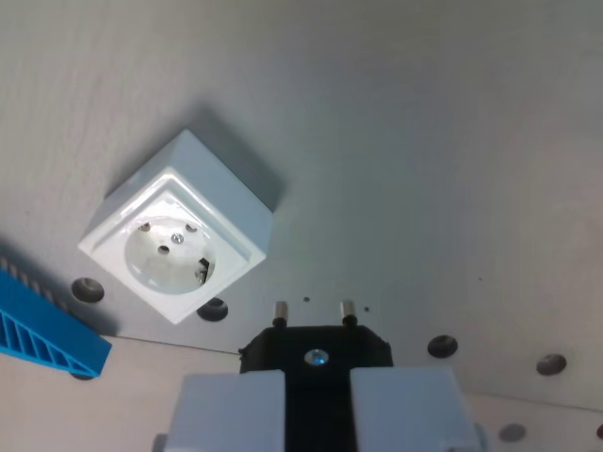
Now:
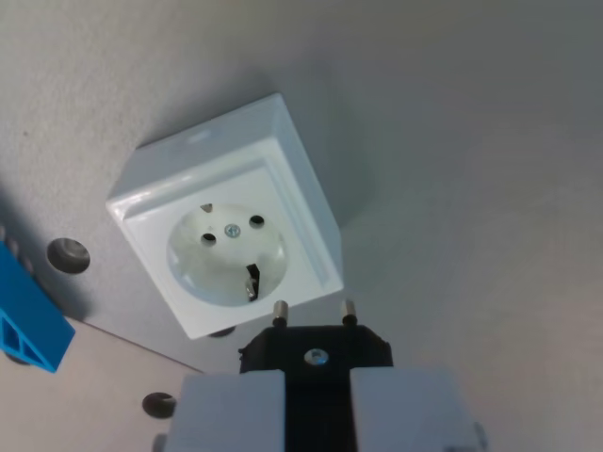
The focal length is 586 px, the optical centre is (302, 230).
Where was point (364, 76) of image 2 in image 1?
[240, 96]
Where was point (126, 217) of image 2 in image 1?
[92, 250]
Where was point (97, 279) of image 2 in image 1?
[114, 301]
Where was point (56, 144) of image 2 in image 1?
[49, 213]
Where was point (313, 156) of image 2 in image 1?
[229, 165]
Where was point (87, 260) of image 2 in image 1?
[102, 289]
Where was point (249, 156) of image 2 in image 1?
[157, 184]
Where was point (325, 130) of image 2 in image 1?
[229, 143]
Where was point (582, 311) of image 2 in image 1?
[495, 220]
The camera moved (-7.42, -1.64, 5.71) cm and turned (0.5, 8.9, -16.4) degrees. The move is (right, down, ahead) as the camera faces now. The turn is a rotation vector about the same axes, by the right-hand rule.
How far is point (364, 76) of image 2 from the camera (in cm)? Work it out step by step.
Same point in image 1: (240, 96)
Lens distortion: small
Corrected for the turn = (240, 96) rotated by (-0.5, -8.9, 16.4) degrees = (188, 73)
Disparity in x = 188 - 364 = -176 px
Pixels from centre = 188 - 302 = -114 px
Depth = (focal length * move right - pixels from centre * move ahead) / disparity = (586 * (-7.42) - (-114) * 5.71) / (-176) = (-4348.12 - (-650.94)) / (-176) = -3697.18 / (-176) = 21.0 cm
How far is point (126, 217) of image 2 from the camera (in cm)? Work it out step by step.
Same point in image 1: (92, 250)
Lens distortion: small
Corrected for the turn = (92, 250) rotated by (-0.5, -8.9, 16.4) degrees = (-14, 179)
Disparity in x = -14 - 126 = -140 px
Pixels from centre = -14 - 302 = -316 px
Depth = (focal length * move right - pixels from centre * move ahead) / disparity = (586 * (-7.42) - (-316) * 5.71) / (-140) = (-4348.12 - (-1804.36)) / (-140) = -2543.76 / (-140) = 18.2 cm
